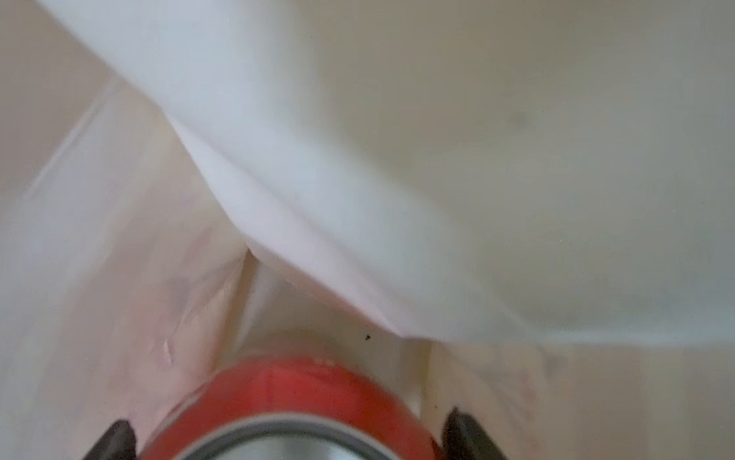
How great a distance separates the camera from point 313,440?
0.08 m

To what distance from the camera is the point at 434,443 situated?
0.09 meters

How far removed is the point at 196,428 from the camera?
3.05 inches

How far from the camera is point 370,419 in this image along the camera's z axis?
0.278ft
